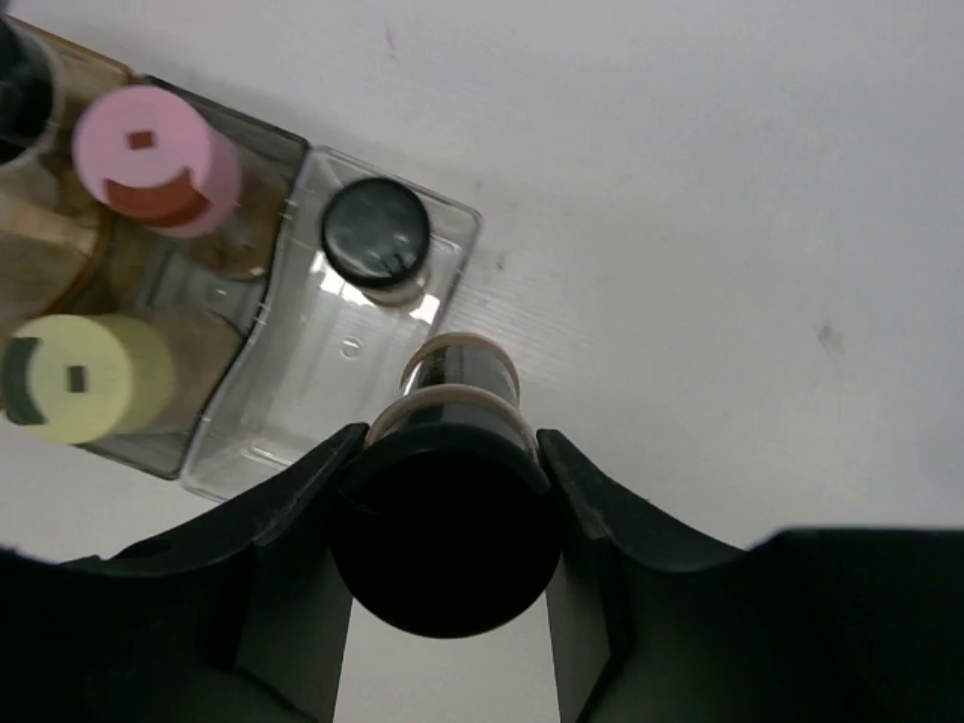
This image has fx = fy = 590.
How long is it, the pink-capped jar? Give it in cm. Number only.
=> 9.7
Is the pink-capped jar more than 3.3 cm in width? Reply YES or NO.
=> YES
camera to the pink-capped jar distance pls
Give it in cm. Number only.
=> 20.1
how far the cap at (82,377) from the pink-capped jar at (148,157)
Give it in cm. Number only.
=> 7.9
